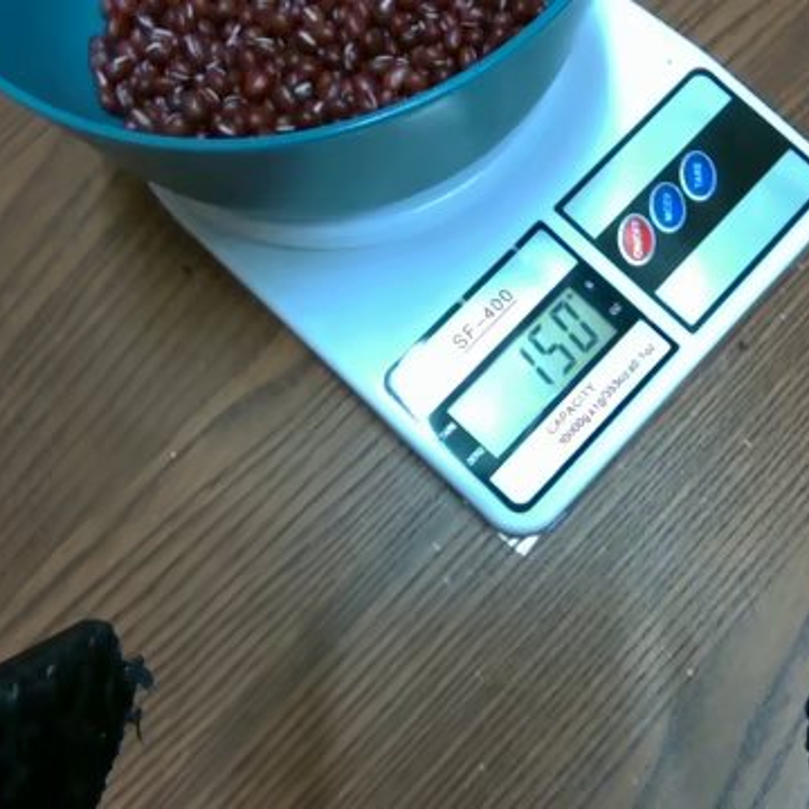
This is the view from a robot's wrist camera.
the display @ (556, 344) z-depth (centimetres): 21.2
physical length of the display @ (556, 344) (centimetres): 5.1
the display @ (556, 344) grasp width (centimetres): 2.0
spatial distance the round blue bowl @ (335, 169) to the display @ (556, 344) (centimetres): 8.4
